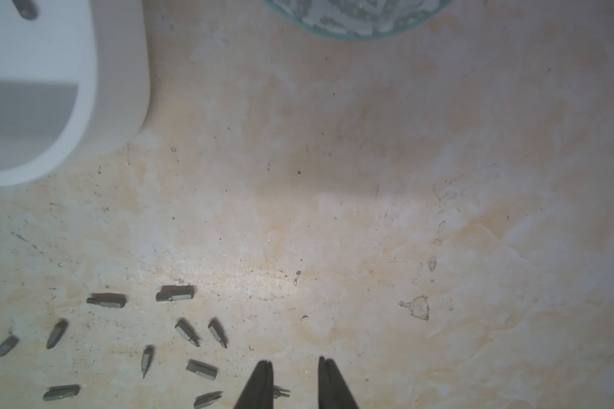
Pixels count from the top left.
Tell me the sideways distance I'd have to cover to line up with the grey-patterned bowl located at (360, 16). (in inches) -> Right: 1.0 in
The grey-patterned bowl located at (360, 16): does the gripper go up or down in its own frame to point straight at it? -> Up
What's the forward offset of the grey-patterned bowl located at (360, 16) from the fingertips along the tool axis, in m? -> 0.094 m
